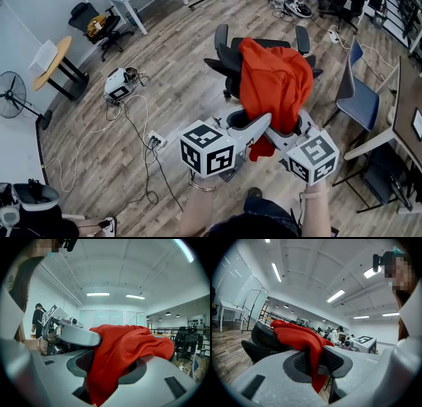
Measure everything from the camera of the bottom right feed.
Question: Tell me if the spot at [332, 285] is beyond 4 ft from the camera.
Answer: Yes.

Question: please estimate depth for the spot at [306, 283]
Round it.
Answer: 10 ft.

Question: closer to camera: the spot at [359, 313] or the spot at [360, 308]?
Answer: The spot at [360, 308].

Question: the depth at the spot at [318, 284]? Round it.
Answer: 9 ft.

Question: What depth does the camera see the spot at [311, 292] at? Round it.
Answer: 13 ft.

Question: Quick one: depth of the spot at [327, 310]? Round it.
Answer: 14 ft.

